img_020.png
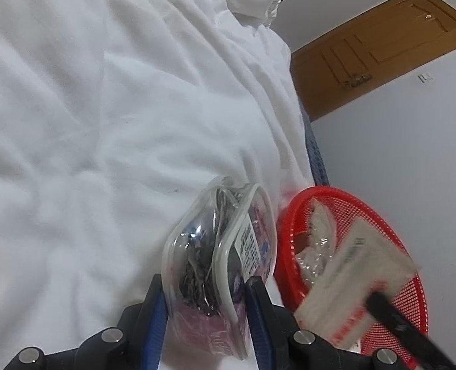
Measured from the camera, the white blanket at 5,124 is 97 millimeters away.
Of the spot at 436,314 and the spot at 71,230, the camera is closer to the spot at 71,230.
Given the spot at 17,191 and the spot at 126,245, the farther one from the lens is the spot at 126,245.
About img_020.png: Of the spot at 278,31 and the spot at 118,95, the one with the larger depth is the spot at 278,31.
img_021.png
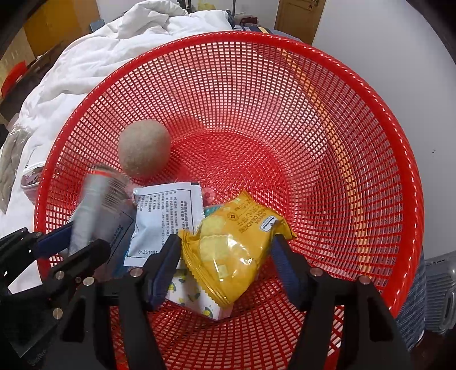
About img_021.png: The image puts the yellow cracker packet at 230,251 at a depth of 105 millimeters.
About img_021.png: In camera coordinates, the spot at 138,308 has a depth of 50 millimeters.
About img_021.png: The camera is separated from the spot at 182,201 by 154 millimeters.
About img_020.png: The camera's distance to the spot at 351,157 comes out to 1678 millimeters.
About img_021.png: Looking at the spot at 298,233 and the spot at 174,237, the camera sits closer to the spot at 174,237.
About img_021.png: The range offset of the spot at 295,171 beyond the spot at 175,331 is 66 millimeters.
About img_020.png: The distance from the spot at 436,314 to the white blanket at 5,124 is 1537 millimeters.
